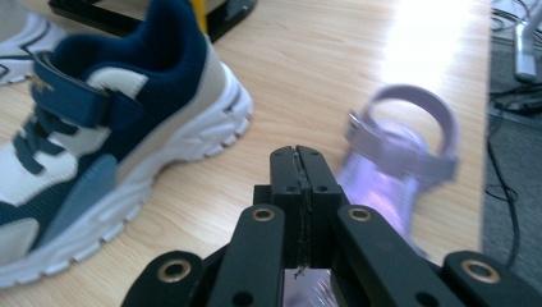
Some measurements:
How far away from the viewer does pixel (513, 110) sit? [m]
1.07
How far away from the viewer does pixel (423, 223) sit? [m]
0.19
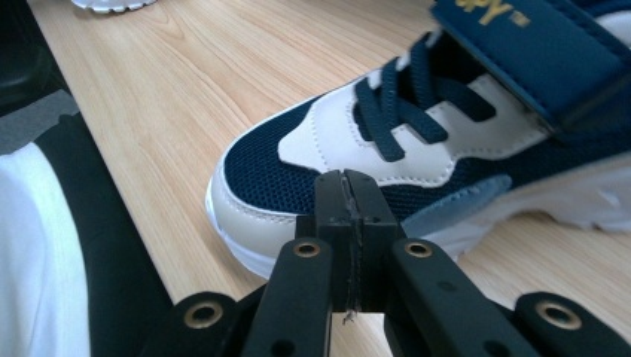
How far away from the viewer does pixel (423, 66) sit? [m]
0.12
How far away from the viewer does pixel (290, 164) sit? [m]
0.13
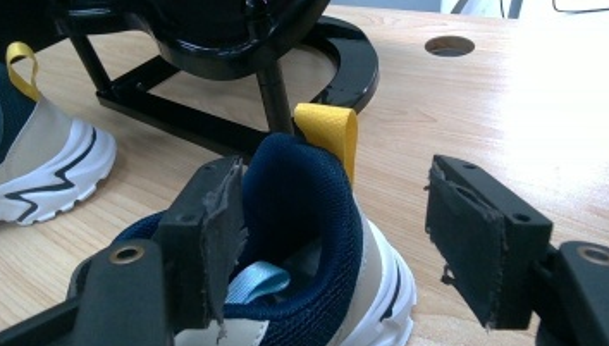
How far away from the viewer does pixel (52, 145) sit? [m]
0.26
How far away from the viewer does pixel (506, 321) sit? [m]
0.07
